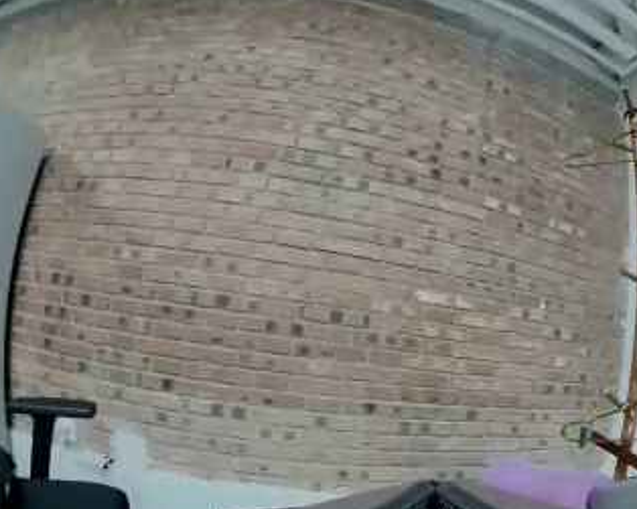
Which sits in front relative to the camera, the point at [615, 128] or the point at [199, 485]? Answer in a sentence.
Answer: The closer one is the point at [199, 485].
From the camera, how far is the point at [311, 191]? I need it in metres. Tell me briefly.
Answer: Depth: 1.102 meters.
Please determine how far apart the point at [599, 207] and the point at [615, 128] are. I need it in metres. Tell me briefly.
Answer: About 0.574 meters.
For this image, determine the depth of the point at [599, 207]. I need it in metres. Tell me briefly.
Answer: Roughly 1.057 meters from the viewpoint.
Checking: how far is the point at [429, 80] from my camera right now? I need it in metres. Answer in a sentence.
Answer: It's about 1.203 meters away.
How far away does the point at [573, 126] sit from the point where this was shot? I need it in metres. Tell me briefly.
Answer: Roughly 1.158 meters.
